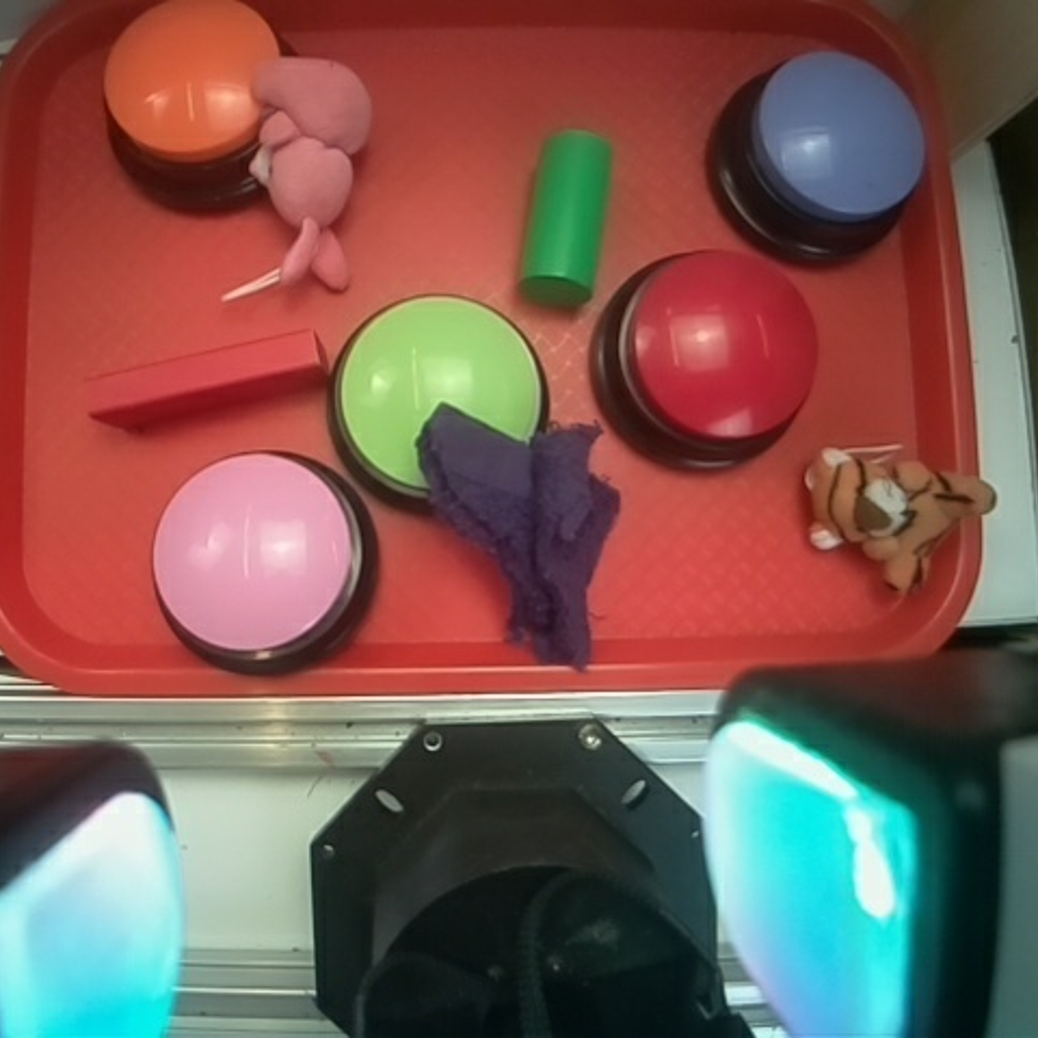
1. Please, the length of the cylinder @ (x=567, y=215)? No need to be exact.
7 cm
2. Camera distance of the tray @ (x=29, y=433)? No need to be exact.
29 cm
3. Quick one: depth of the cylinder @ (x=567, y=215)? No need to be exact.
27 cm
4. Before I do anything, I need to know how wide the cylinder @ (x=567, y=215) is. No need to be exact.
3 cm
